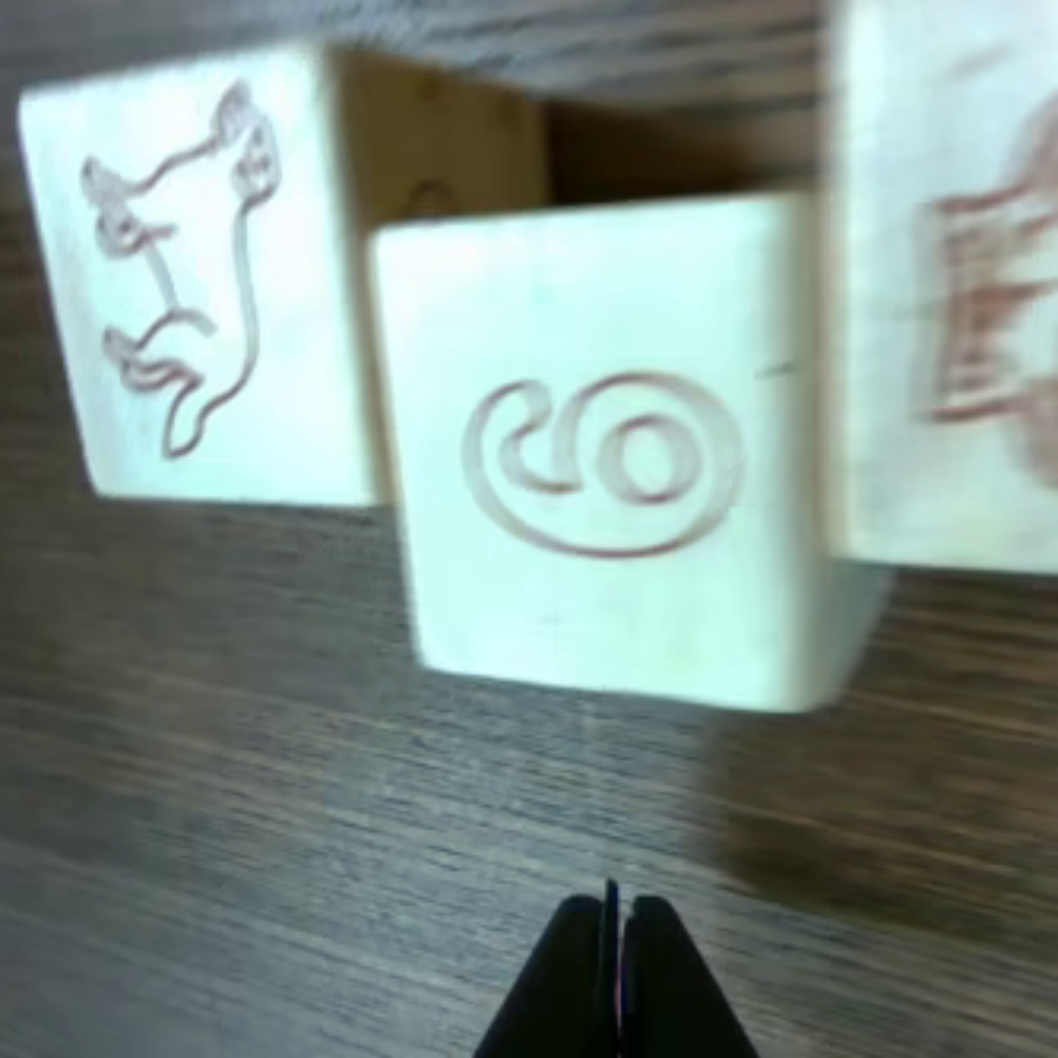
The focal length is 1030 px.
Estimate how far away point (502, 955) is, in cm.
11.8
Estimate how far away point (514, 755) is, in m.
0.109
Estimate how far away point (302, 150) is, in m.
0.065
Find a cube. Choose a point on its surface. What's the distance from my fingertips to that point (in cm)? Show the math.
Where the fingertips would meet: at (614, 945), depth ≈ 9.5 cm
Cube: at (597, 331), depth ≈ 6.0 cm
Forward = object depth - fingertip depth = 6.0 - 9.5 = -3.5 cm
Right of the fingertips ≈ -0.1 cm
Down from the fingertips ≈ -4.9 cm
Distance = √(forward² + right² + down²) = √((-3.5)² + (-0.1)² + (-4.9)²) = 6.0 cm
